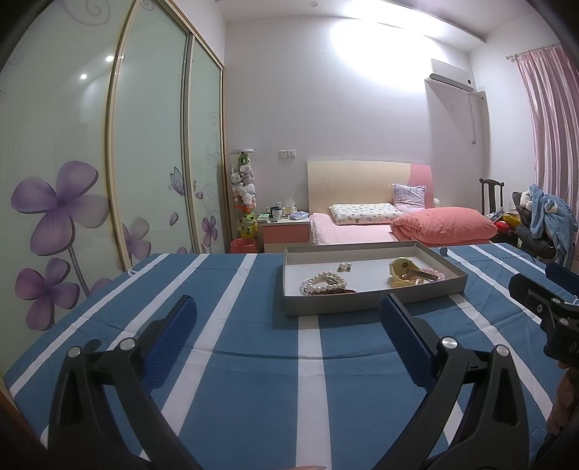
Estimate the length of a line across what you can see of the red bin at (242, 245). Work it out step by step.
Physical size ~ 25.5 cm
Edges: (230, 245), (257, 245)
Size in the image = 257 - 230 = 27 px
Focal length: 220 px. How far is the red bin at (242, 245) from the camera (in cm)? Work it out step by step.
Depth = focal length * physical size / size in the image = 220 * 25.5 / 27 = 207.8 cm
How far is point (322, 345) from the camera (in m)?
0.239
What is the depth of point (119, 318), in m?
0.268
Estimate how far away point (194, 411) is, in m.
0.145
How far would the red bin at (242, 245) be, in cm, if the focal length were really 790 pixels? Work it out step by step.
Depth = focal length * physical size / size in the image = 790 * 25.5 / 27 = 746.1 cm
